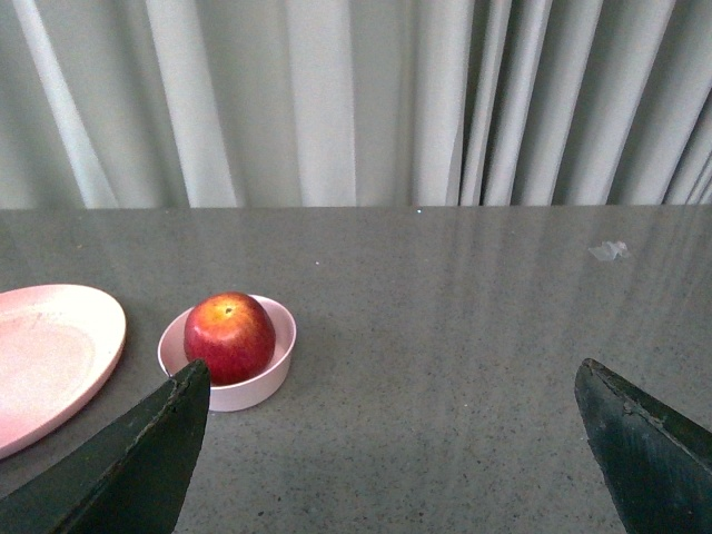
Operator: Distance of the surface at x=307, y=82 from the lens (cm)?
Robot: 61.4 cm
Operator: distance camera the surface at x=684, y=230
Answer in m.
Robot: 0.649 m
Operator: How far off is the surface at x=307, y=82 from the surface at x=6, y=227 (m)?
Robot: 0.501 m
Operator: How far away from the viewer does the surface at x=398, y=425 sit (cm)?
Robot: 36.1 cm
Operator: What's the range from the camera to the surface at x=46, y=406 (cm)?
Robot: 37.2 cm
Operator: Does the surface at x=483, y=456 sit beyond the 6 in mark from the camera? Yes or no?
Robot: yes
